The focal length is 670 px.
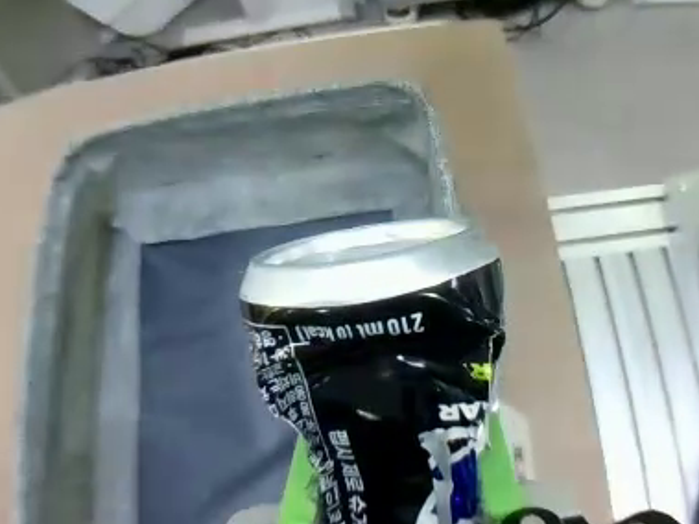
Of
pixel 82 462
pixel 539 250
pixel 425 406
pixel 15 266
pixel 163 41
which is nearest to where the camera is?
pixel 425 406

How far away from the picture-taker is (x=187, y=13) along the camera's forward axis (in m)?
1.726

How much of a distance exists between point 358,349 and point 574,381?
0.279 metres

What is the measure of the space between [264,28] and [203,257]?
1.379m

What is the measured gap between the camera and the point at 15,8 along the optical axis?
6.238 ft

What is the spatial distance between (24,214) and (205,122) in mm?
181

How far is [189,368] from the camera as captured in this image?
378 mm

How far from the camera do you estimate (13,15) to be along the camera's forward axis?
6.173 ft

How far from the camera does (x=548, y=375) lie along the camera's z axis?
1.167ft

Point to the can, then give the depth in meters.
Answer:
(386, 421), 0.110 meters

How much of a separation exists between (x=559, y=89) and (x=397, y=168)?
3.987 feet

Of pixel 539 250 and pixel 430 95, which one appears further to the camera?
pixel 430 95

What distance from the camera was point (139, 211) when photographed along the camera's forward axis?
414mm

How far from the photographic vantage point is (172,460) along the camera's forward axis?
13.98 inches

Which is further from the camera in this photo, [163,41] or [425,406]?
[163,41]

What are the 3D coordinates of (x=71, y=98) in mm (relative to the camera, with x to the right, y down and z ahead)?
(-223, -131, 494)

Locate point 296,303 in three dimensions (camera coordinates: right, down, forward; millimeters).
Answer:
(-9, 7, 110)

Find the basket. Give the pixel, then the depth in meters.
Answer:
[74,357], 0.351 meters

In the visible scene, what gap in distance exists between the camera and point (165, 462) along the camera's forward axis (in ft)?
1.164
